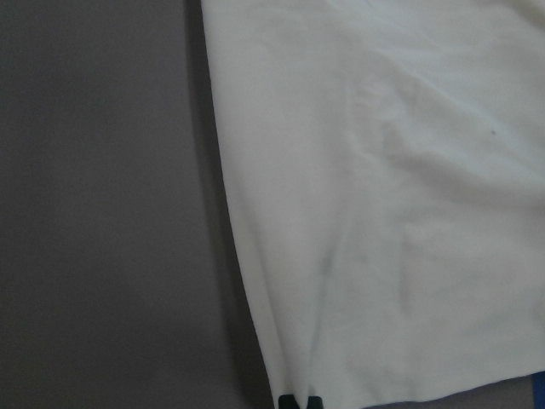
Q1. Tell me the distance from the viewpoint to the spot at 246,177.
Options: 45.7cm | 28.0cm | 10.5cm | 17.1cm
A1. 17.1cm

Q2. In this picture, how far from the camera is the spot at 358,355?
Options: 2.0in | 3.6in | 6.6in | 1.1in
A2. 6.6in

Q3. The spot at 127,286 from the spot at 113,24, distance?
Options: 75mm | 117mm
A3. 117mm

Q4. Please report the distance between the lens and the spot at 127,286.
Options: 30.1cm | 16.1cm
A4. 16.1cm

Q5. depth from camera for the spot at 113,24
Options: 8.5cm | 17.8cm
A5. 17.8cm

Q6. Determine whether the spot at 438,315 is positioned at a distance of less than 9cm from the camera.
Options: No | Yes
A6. No

